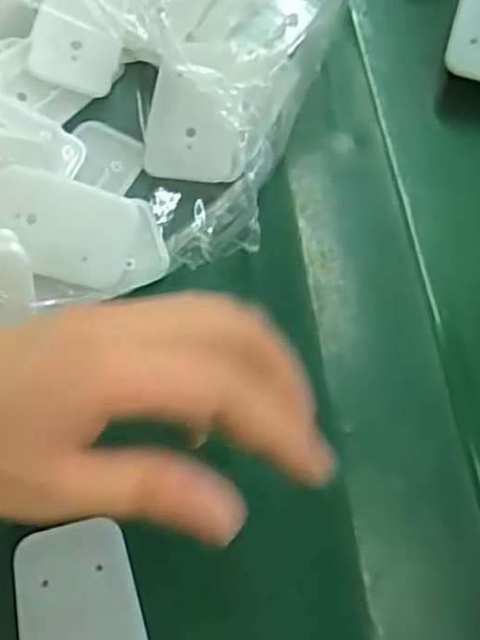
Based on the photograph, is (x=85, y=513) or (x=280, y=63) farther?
(x=280, y=63)

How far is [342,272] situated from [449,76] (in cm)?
11.9

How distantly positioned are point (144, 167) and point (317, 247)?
0.091m

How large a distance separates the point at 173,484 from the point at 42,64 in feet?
0.735

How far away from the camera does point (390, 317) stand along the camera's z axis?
31.3 cm

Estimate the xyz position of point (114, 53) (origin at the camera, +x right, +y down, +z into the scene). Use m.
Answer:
(-0.061, -0.129, 0.334)

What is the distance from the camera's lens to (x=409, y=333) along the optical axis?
30.9 centimetres

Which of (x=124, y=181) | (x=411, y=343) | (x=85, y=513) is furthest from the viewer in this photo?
(x=124, y=181)

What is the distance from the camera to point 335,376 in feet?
1.007

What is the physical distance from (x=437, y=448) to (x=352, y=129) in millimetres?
151

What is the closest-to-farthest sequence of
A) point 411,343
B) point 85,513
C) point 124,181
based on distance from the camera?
1. point 85,513
2. point 411,343
3. point 124,181

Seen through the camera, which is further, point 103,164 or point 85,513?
point 103,164

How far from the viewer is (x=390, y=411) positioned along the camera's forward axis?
0.978 ft

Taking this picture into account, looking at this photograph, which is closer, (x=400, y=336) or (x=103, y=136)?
(x=400, y=336)

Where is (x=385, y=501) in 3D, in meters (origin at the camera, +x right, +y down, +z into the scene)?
(0.057, 0.071, 0.296)

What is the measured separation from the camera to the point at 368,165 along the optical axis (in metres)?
0.333

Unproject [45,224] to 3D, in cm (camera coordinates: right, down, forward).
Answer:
(-8.7, -4.3, 31.2)

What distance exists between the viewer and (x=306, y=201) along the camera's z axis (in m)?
0.331

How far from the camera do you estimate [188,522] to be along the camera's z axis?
0.211 metres

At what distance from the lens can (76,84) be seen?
0.340 meters

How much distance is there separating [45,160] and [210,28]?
0.103 meters

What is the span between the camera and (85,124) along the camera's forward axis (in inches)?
13.71

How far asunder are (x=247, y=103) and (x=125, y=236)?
0.085 meters
